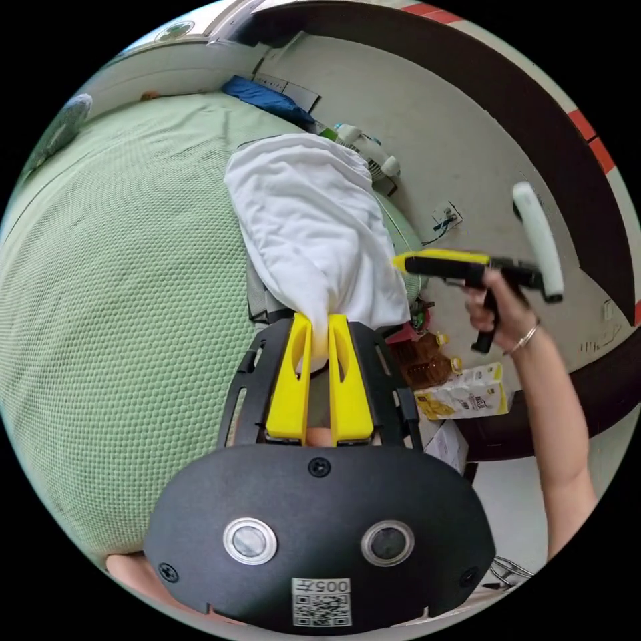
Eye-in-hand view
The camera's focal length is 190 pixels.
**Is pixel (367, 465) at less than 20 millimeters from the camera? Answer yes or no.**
no

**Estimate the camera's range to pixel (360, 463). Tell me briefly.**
Its depth is about 47 millimeters.

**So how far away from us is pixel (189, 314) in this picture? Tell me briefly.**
It's about 153 millimeters away.

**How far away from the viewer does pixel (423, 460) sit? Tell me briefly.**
That's 46 millimeters.

